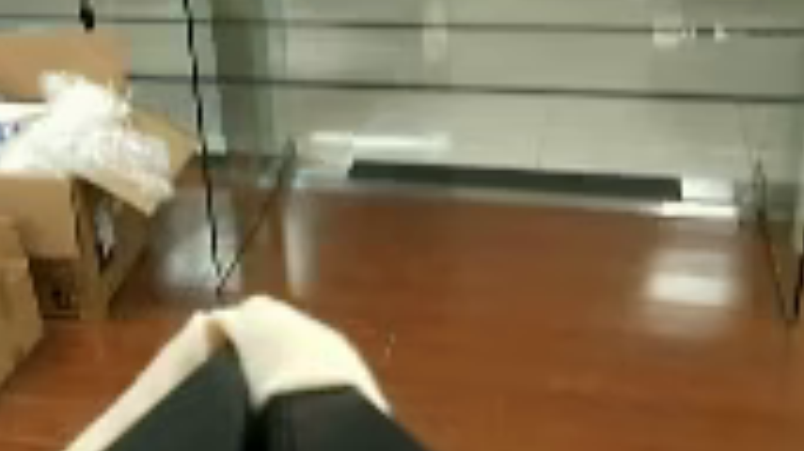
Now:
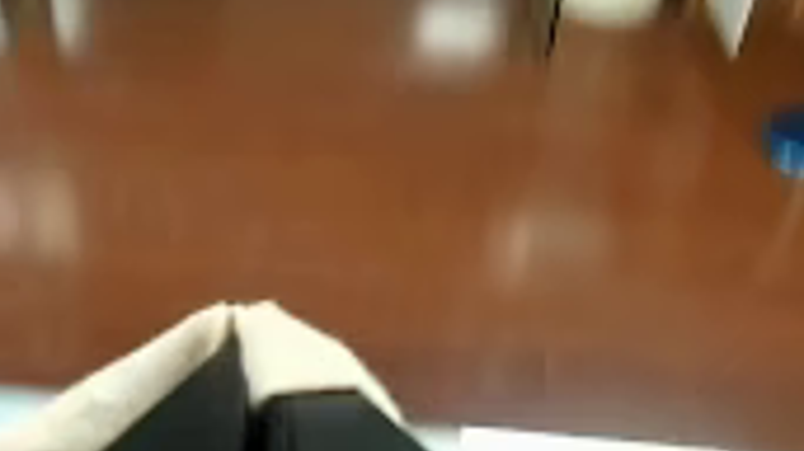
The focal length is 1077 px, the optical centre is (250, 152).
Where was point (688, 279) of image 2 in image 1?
out of view
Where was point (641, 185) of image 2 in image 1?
out of view
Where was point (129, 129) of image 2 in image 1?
hidden
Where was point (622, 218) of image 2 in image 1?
out of view
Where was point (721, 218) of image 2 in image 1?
out of view
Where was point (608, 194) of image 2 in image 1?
out of view
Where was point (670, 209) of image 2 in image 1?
out of view
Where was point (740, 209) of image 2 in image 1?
out of view
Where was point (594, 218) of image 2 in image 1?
out of view
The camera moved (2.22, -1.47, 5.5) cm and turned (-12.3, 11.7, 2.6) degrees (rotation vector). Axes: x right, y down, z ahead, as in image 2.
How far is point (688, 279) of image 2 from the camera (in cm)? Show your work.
Match in image 1: out of view, so can't triangulate
Estimated depth ≈ 87.9 cm
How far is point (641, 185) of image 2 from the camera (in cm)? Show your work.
Match in image 1: out of view, so can't triangulate
Estimated depth ≈ 96.3 cm
